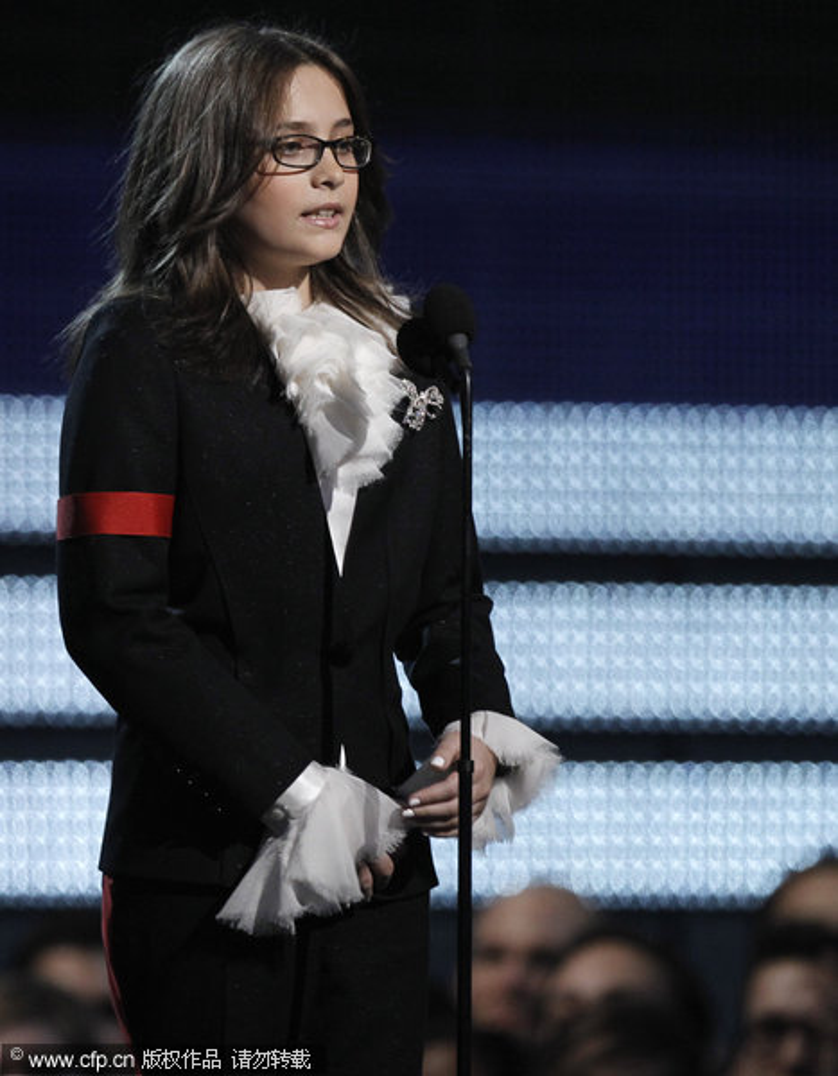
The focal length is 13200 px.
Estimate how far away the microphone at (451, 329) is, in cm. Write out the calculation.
Edge pixels: (436, 284), (463, 373)
True span across the line of sight ≈ 9.5 cm
Span in the image = √((463 − 436)² + (373 − 284)²) = 93 px
Distance = focal length × true span ÷ span in the image = 13200 × 9.5 ÷ 93 = 1348.4 cm
